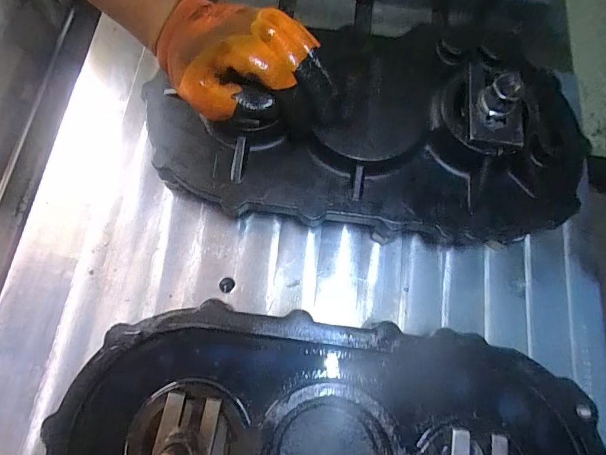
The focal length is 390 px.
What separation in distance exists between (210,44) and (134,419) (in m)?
0.285

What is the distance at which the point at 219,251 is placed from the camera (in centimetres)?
37.1

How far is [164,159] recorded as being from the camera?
13.76 inches

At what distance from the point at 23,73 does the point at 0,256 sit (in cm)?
31.6

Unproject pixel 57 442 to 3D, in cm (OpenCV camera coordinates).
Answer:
(-17.7, 15.5, 28.3)

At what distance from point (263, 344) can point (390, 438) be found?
120 millimetres

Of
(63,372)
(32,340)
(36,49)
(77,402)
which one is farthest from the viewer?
(36,49)

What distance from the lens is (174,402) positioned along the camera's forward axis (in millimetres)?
286

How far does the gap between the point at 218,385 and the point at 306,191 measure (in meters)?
0.173

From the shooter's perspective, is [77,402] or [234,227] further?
[234,227]

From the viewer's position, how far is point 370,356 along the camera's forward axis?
1.022 feet

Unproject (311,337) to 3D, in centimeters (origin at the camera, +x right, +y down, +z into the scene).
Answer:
(0.7, 8.7, 31.1)

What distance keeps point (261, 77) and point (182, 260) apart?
182 millimetres

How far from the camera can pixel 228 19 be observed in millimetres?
301

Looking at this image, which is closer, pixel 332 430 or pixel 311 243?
pixel 332 430

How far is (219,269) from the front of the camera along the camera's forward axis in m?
0.367

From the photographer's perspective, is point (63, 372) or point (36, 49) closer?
point (63, 372)

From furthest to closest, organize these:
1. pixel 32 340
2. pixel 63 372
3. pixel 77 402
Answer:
pixel 32 340 → pixel 63 372 → pixel 77 402

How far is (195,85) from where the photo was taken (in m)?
0.307

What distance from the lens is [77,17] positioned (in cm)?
76.7

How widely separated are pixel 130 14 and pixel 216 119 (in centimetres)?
9.7

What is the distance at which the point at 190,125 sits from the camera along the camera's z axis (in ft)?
1.082

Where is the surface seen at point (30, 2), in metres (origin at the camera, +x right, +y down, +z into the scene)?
(-0.450, -0.371, 0.647)
